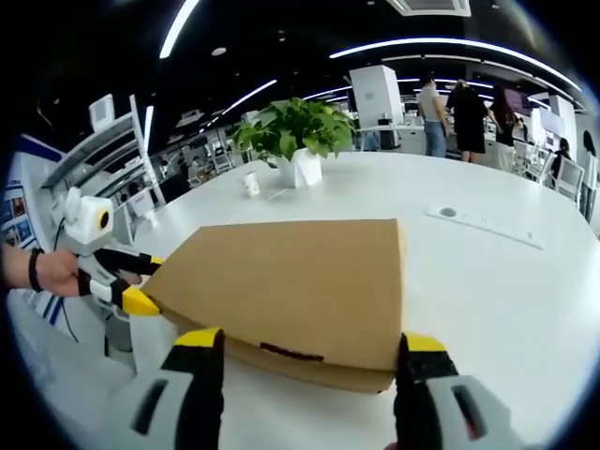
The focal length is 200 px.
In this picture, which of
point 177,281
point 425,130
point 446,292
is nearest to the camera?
point 177,281

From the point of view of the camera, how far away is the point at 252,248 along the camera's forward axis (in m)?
0.192

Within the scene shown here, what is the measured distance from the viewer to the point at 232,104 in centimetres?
454.7

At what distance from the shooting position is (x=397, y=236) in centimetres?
16.1

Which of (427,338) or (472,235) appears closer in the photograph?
(427,338)

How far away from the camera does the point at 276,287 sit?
0.463 ft

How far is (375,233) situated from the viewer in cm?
16.8

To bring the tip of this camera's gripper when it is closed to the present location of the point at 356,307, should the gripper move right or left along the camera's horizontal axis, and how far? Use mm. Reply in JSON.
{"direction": "right", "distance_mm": 18}

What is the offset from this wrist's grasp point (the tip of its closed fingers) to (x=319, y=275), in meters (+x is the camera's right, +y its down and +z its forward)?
(-0.003, -0.030, 0.014)

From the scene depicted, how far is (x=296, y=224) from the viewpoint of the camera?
20.9 cm

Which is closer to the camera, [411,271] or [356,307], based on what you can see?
[356,307]

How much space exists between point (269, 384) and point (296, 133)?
0.570m

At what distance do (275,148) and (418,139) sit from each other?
8.927 feet

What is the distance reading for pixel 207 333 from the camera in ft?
0.313

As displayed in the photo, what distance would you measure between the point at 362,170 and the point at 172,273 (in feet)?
2.243

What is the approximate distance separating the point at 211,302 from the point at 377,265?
13.2cm

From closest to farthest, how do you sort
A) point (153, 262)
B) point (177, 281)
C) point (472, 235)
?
point (177, 281)
point (153, 262)
point (472, 235)

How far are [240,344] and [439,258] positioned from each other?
27.9cm

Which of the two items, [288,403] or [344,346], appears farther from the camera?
[288,403]

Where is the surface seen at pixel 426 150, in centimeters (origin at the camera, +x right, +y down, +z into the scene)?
(165.0, -126.7, 218.7)

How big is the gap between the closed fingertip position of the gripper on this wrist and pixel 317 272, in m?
0.037

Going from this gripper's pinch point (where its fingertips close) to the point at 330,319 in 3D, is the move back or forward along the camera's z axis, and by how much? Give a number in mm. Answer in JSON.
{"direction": "back", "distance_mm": 19}

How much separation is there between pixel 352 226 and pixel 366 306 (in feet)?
0.299

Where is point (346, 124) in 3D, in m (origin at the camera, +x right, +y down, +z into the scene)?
(0.119, -0.362, 0.526)

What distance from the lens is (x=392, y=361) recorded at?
78mm

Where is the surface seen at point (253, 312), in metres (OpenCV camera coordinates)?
(-0.037, 0.049, 0.124)

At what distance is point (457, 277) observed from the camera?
0.681ft
